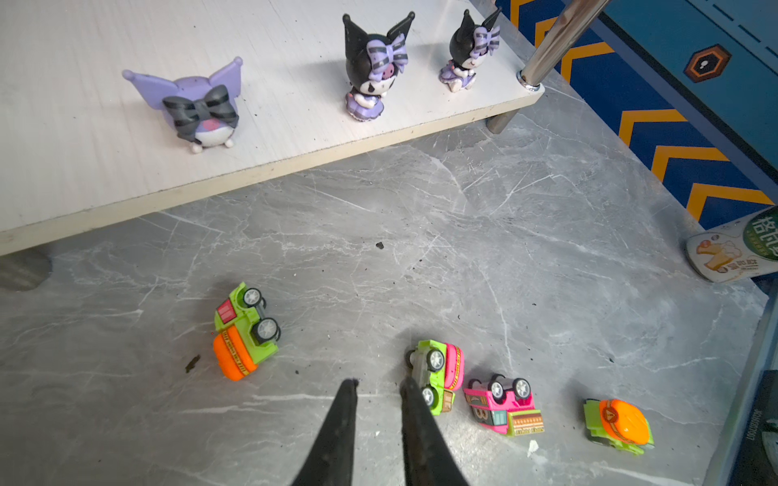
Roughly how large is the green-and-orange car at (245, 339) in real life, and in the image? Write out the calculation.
Physical size ≈ 4.3 cm
Opposite edges: (224, 301), (259, 364)
Apparent size = √((259 − 224)² + (364 − 301)²) = 72 px
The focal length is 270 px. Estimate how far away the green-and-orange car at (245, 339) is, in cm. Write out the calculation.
Distance from the camera = focal length × physical size / apparent size = 270 × 4.3 / 72 = 16.1 cm
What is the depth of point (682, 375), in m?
0.289
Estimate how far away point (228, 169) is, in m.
0.167
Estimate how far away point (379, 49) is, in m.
0.165
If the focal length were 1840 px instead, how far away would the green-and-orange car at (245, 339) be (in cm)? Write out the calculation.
Distance from the camera = focal length × physical size / apparent size = 1840 × 4.3 / 72 = 109.9 cm
